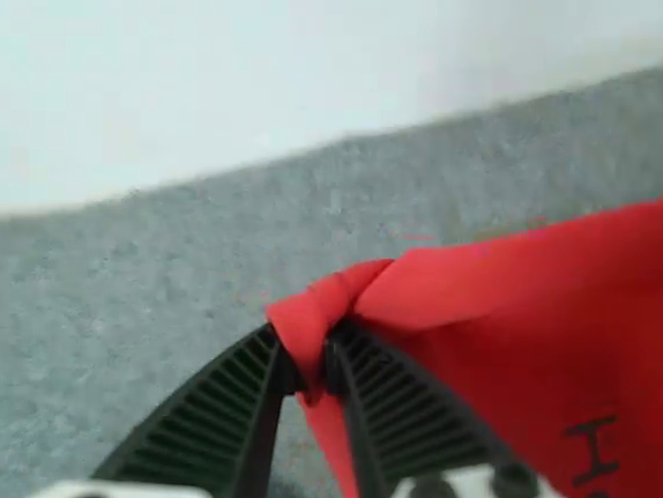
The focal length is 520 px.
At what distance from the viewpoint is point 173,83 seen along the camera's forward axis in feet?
1.12

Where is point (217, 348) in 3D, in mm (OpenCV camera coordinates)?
(-68, 59, 315)

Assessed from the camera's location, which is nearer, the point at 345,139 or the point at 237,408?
the point at 237,408

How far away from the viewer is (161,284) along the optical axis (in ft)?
1.17

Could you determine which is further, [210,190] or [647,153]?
[210,190]

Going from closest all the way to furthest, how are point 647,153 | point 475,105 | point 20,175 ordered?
point 647,153 → point 475,105 → point 20,175

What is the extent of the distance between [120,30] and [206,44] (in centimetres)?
4.9

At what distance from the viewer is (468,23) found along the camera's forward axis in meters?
0.31

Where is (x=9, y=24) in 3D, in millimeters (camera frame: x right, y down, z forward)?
(-187, -130, 304)

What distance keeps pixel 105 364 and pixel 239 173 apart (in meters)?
0.16

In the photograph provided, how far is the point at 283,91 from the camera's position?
1.138ft

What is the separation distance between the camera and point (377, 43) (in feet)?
1.04

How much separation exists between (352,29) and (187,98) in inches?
4.74

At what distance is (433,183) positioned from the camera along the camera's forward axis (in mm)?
327

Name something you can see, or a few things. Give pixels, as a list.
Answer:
- red shirt (528, 343)

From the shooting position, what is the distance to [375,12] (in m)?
0.30

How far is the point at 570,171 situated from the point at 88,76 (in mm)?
303

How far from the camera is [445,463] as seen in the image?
0.08 metres
